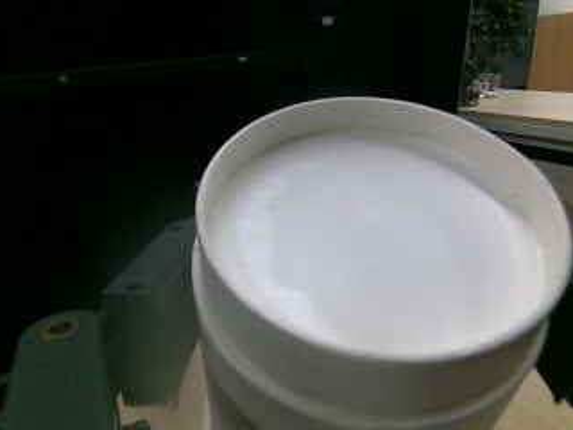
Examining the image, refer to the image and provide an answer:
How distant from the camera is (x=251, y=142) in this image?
0.289 ft

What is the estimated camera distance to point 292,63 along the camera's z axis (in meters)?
1.351

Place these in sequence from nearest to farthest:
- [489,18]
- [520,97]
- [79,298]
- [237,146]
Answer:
[237,146] < [79,298] < [520,97] < [489,18]

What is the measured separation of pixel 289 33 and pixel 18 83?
797mm

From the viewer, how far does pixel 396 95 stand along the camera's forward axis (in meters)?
1.314

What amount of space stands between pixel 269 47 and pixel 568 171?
3.690 feet

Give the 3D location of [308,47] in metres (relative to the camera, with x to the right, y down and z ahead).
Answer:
(0.080, -0.589, 1.362)

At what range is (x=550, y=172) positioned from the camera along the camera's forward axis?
1346 mm

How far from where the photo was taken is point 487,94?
5.745ft

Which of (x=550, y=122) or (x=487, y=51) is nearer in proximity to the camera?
(x=550, y=122)

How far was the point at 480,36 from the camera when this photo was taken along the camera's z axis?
140.89 inches

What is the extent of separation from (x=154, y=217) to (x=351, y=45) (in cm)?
90.4

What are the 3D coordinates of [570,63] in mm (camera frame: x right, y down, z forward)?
(2495, -1334, 3221)

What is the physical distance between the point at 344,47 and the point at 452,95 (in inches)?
17.56

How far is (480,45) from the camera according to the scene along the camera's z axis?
359.9 cm

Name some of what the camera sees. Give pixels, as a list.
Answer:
- single white cup (375, 260)

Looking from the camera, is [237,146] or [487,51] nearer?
[237,146]

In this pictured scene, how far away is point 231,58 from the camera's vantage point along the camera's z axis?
4.105ft
